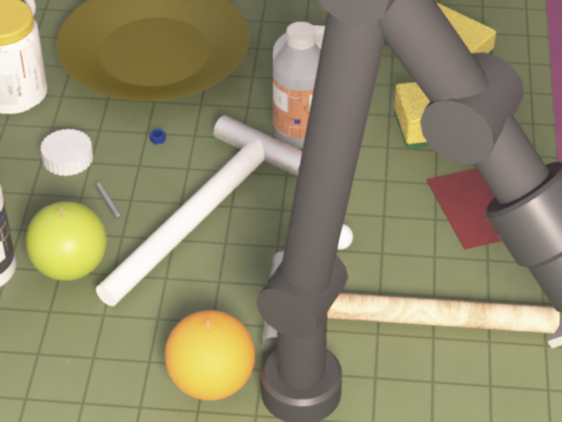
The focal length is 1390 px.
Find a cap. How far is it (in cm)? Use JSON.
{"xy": [67, 152], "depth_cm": 148.1}
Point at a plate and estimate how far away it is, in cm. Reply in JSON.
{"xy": [152, 47], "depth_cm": 163.1}
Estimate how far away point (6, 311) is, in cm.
134.7
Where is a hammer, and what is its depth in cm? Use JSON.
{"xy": [201, 202], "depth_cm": 141.8}
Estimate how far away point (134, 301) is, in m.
1.356
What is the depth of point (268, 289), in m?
1.145
